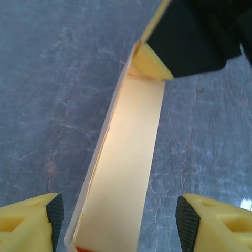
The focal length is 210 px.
Given the gripper's current pointing direction, how far ahead of the fingertips is the paper box seen at 126,173? 43 millimetres.
How far left or right should I steer the arm to line up with the paper box seen at 126,173? 4 millimetres to the right.
